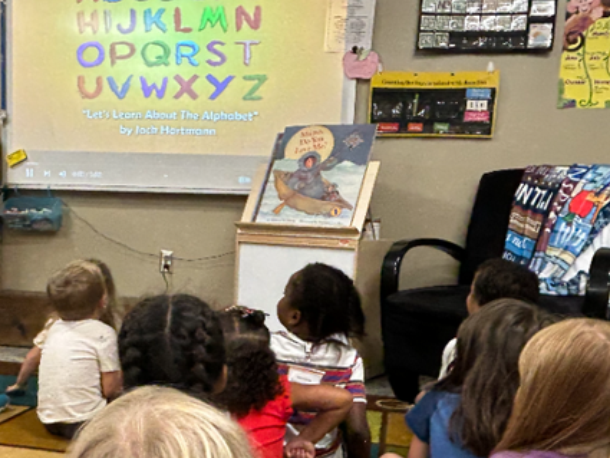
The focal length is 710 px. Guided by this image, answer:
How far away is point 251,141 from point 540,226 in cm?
127

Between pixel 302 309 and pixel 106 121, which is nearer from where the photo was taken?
pixel 302 309

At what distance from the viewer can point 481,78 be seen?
3.08m

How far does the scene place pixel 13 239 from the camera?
11.2 feet

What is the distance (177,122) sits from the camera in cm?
328

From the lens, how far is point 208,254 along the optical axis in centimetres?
331

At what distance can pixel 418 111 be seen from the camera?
3128 mm

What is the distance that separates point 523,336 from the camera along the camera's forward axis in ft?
4.07

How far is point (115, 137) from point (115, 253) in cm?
56

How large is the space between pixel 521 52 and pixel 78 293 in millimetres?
2085

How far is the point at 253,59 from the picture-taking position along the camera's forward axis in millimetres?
3209

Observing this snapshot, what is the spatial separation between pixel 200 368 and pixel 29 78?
2618 millimetres

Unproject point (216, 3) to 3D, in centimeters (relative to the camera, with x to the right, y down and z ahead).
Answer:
(-40, -100, 321)

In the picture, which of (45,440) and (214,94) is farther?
(214,94)

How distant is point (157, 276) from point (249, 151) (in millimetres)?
745

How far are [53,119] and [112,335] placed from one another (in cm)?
172

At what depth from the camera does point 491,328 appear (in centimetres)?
128

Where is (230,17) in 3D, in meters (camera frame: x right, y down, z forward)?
(-0.34, -0.94, 3.21)

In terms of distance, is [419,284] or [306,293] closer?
[306,293]

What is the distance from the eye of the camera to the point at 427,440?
1485 millimetres

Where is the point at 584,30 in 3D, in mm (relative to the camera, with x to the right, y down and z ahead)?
(1102, -782, 3027)
